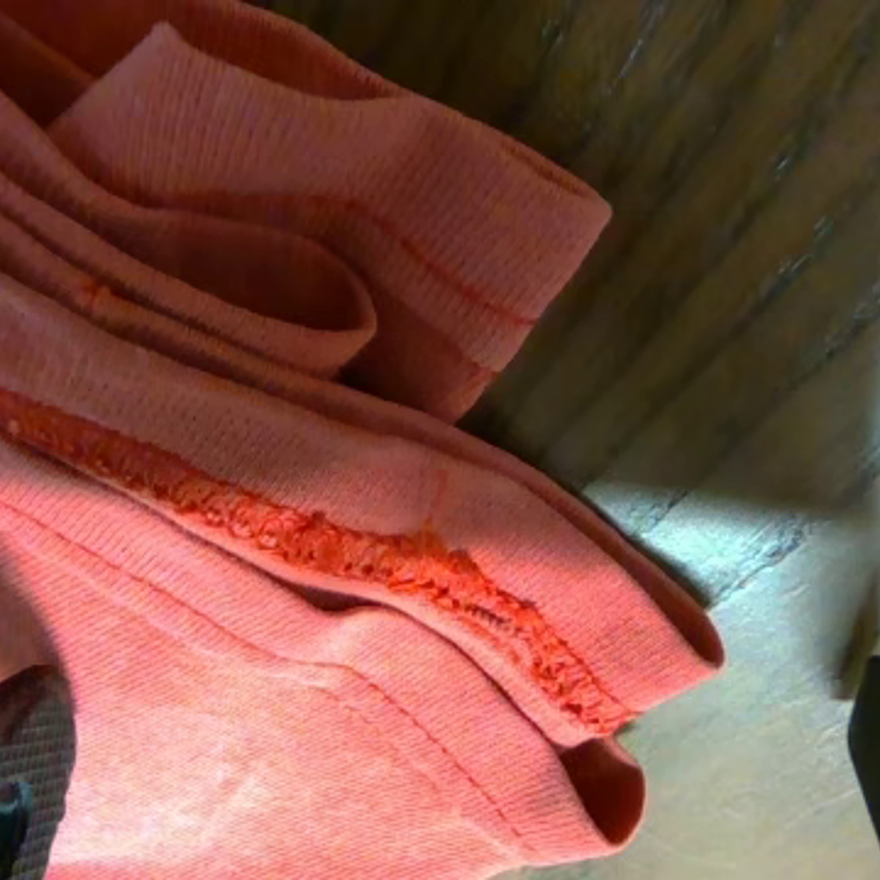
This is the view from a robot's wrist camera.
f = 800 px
> In the robot's wrist image, does the tool tip move up or down to aim at the cloth located at (123, 272)?
Up.
> My fingers vs the cloth located at (123, 272): how far apart, left to right?
Left by 0.024 m.
